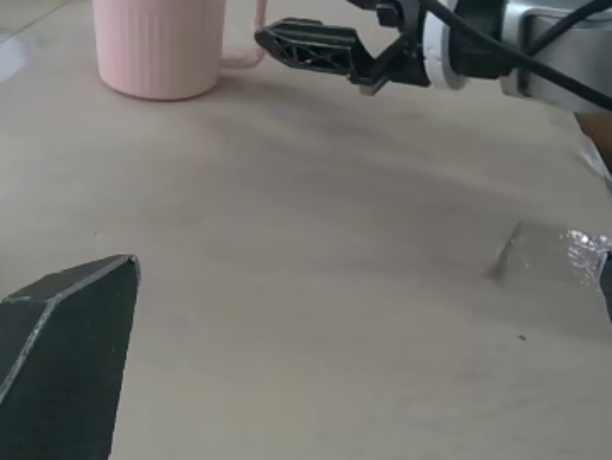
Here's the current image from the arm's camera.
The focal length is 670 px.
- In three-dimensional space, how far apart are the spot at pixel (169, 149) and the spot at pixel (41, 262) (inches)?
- 4.4 in
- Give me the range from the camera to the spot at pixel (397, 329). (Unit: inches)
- 10.4 in
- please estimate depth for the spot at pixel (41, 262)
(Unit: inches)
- 10.8 in
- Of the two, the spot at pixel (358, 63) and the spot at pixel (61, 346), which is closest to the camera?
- the spot at pixel (61, 346)
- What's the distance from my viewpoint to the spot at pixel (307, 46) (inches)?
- 15.5 in
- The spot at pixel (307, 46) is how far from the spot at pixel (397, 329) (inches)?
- 7.8 in
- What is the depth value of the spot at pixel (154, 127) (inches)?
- 15.2 in
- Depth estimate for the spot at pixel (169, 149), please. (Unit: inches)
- 14.4 in
